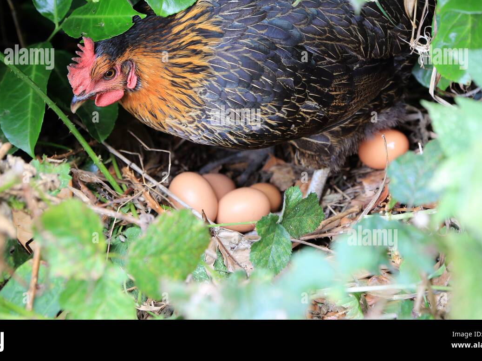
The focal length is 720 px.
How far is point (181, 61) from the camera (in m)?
0.719
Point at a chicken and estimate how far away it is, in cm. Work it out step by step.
Position in the image: (261, 67)
Opposite edges: (68, 74), (412, 65)
Size in pixels = √((412 − 68)² + (74 − 65)²) = 344 px
True size ≈ 34.2 cm
Distance from the camera = focal length × true size / size in pixels = 720 × 34.2 / 344 = 71.6 cm
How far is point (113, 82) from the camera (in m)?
0.722
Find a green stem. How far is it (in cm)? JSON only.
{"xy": [46, 99], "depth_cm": 67.4}
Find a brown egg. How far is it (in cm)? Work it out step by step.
Position in the image: (243, 208)
Opposite edges: (217, 218), (268, 198)
Size in pixels = √((268 − 217)² + (218 − 198)²) = 55 px
True size ≈ 5.8 cm
Distance from the camera = focal length × true size / size in pixels = 720 × 5.8 / 55 = 75.9 cm
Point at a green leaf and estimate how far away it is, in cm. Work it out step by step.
Position in the image: (23, 104)
Opposite edges: (17, 146), (31, 46)
Size in pixels = √((31 − 17)² + (146 − 46)²) = 101 px
True size ≈ 9.7 cm
Distance from the camera = focal length × true size / size in pixels = 720 × 9.7 / 101 = 69.1 cm
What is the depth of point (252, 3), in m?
0.709
